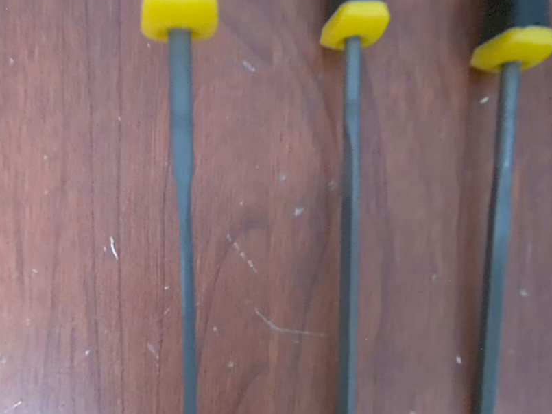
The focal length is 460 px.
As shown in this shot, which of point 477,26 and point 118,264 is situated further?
point 477,26

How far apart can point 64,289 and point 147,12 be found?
0.211ft

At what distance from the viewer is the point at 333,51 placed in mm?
131

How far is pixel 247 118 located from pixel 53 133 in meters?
0.050

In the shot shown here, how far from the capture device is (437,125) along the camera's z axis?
0.134 m

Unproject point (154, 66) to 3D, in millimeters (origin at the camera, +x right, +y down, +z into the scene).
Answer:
(-32, -33, 120)

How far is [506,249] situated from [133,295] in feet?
0.312

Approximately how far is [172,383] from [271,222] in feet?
0.153

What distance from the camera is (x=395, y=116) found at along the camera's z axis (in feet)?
0.433

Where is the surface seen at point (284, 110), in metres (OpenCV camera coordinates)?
(0.001, -0.023, 0.126)

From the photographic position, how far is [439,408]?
0.126m

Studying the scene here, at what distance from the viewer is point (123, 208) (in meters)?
0.115

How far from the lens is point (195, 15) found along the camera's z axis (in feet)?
0.290

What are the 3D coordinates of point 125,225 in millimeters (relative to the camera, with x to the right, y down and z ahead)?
(-39, 4, 114)

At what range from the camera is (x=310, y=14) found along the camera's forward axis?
5.14 inches

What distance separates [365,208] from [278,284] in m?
0.030

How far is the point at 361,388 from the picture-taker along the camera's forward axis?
0.122 meters

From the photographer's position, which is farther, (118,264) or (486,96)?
(486,96)

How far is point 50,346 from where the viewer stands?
107 mm

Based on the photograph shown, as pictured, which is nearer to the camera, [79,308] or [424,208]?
[79,308]

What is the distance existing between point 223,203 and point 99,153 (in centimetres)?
3.4
